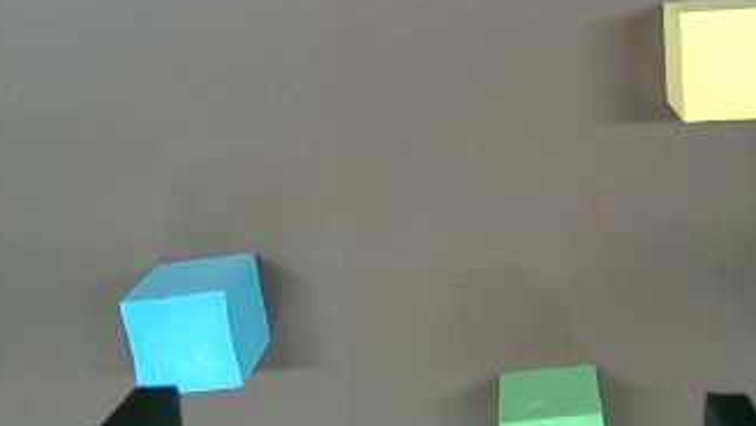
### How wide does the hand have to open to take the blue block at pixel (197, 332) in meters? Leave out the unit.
0.078

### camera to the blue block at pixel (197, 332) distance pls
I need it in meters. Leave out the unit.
0.499

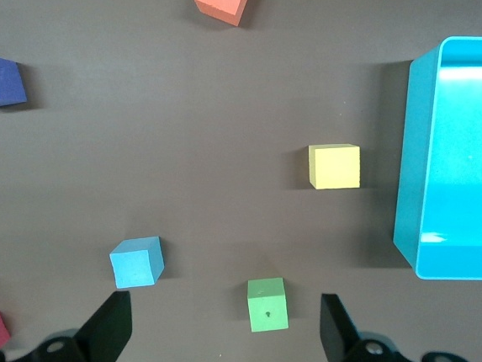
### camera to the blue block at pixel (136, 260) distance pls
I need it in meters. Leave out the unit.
0.499

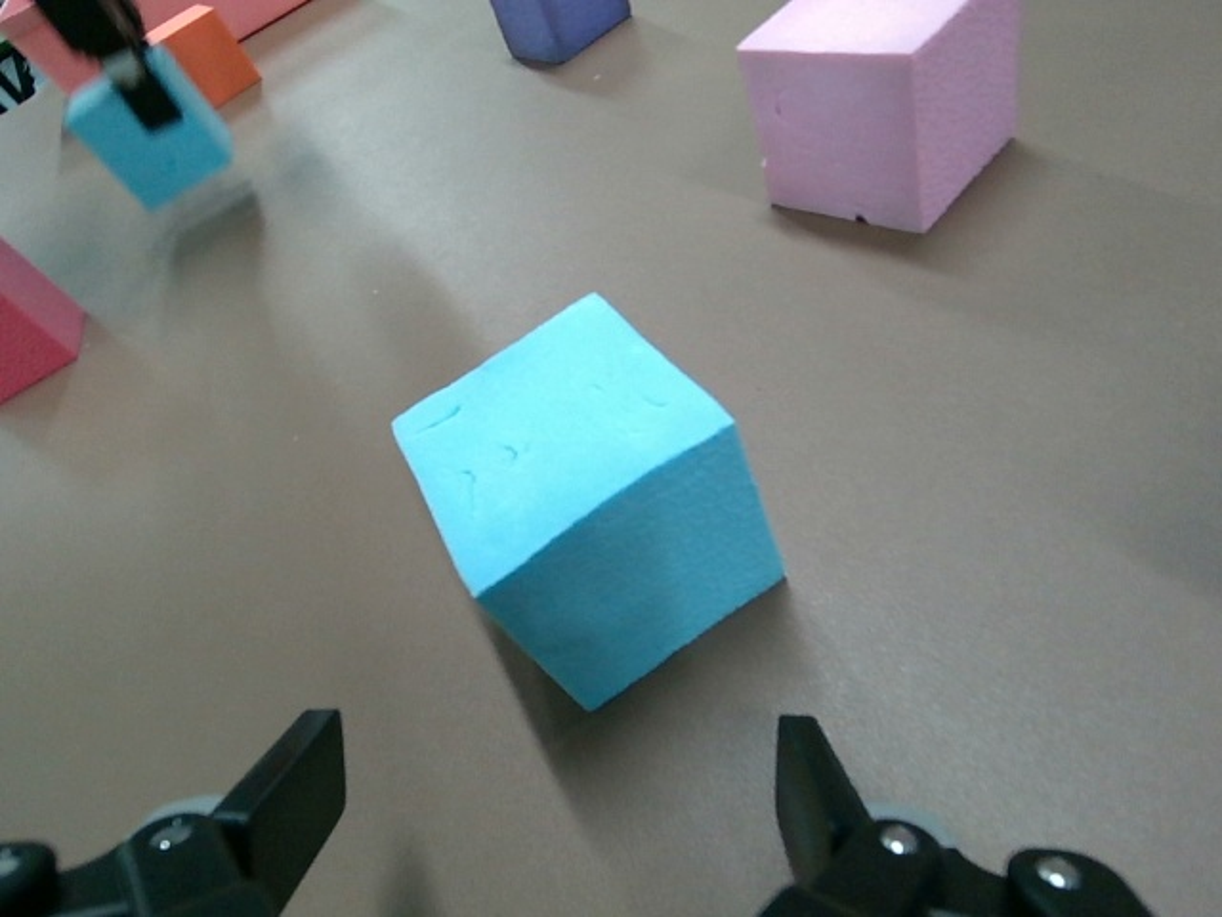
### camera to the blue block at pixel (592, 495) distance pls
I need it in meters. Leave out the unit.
0.143

